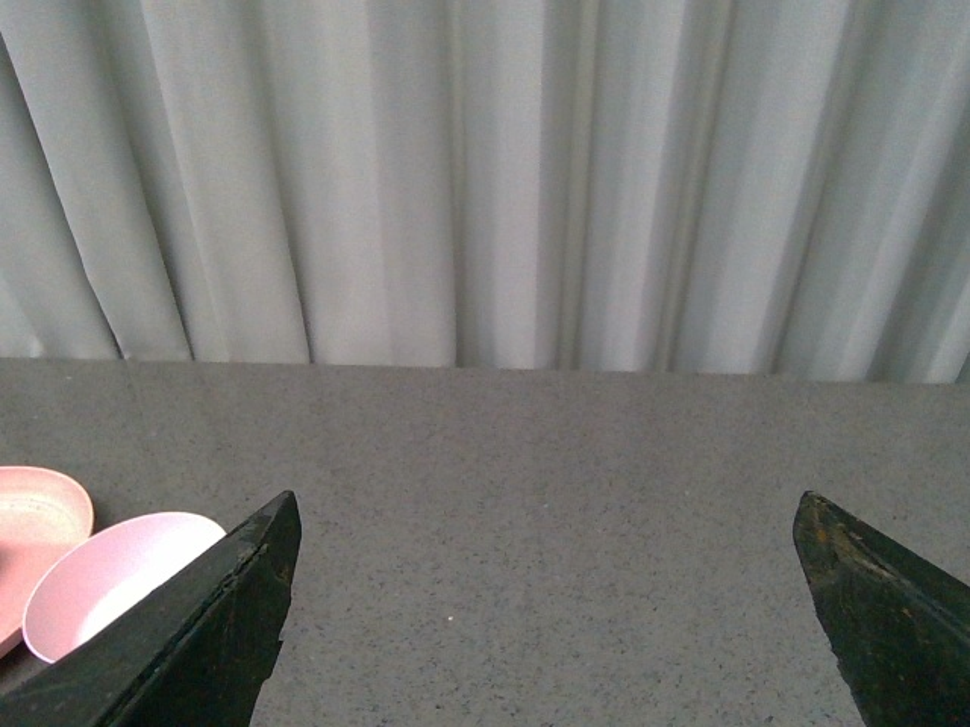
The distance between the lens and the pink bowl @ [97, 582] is 42 centimetres.
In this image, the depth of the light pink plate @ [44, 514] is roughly 50 centimetres.
